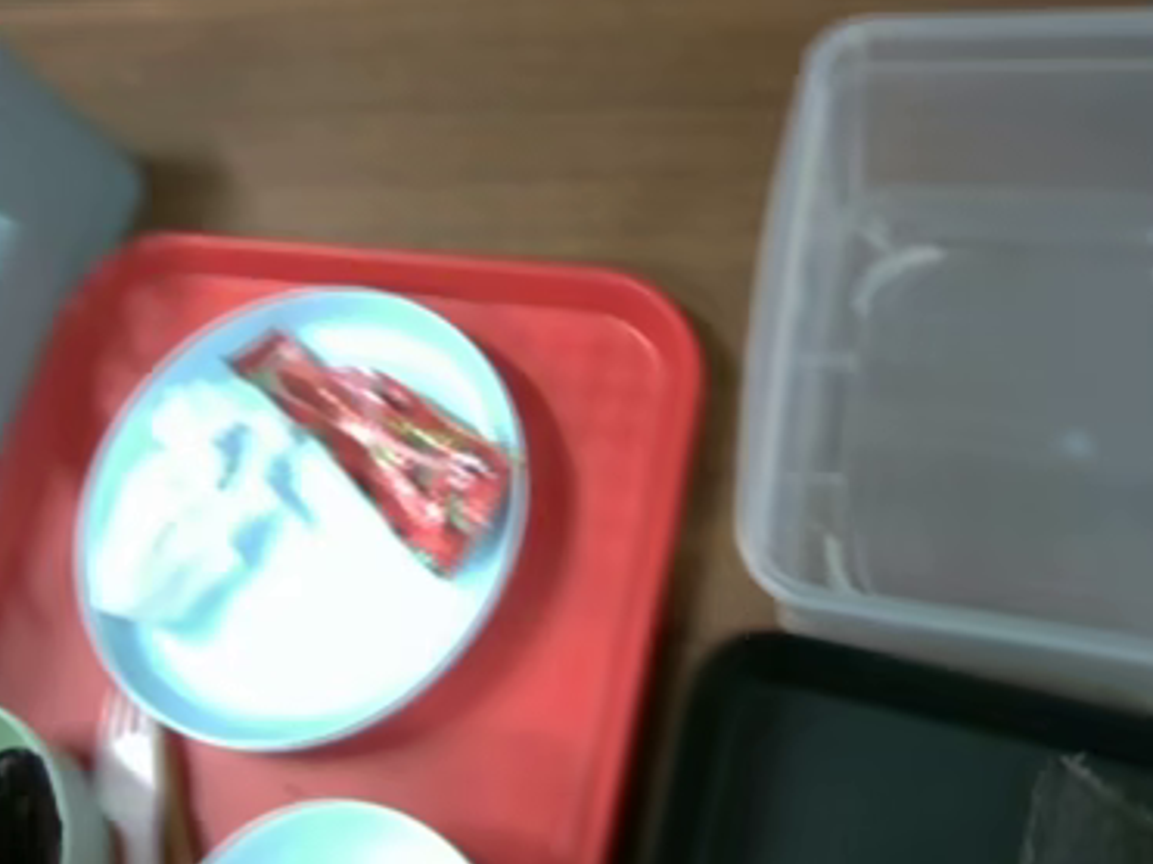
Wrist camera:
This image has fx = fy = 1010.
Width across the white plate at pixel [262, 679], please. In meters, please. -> Around 0.183 m across.
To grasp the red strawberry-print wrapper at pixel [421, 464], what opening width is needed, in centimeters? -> The red strawberry-print wrapper at pixel [421, 464]: about 4.1 cm.
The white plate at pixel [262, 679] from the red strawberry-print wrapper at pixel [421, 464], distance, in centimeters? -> approx 10.0 cm
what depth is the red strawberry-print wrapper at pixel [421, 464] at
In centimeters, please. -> 38.3 cm.
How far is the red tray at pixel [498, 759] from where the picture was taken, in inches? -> Somewhere near 13.7 in.
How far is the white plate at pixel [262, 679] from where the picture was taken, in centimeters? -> Depth: 37.9 cm.
